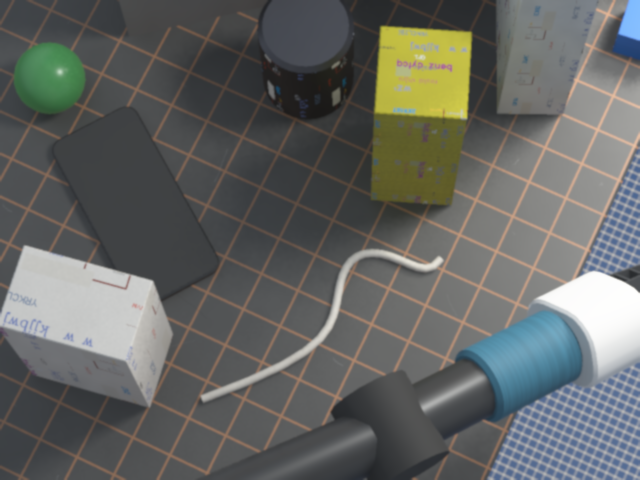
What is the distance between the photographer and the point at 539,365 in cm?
124.1

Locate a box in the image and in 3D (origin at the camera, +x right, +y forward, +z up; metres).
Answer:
[86,326], at (-0.163, 1.325, -0.060)

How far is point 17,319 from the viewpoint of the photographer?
132.7 cm

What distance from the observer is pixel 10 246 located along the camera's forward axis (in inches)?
59.47

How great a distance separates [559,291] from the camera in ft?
4.225

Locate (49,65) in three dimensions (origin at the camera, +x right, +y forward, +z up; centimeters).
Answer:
(-21.3, 149.3, 13.7)

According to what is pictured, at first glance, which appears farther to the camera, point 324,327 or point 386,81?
point 324,327

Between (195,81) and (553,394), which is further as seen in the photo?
(553,394)

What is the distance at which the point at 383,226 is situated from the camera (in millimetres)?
1511

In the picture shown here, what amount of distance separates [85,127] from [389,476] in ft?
1.568

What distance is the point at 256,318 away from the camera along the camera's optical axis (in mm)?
1491

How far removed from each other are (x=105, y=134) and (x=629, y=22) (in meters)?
0.430

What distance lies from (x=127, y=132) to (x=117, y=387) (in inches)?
8.75

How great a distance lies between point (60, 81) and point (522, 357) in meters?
0.469

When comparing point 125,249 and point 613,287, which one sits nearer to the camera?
point 613,287

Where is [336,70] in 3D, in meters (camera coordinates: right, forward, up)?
(0.013, 1.452, 0.130)

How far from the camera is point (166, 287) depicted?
149.1 centimetres

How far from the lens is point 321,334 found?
1.480 metres
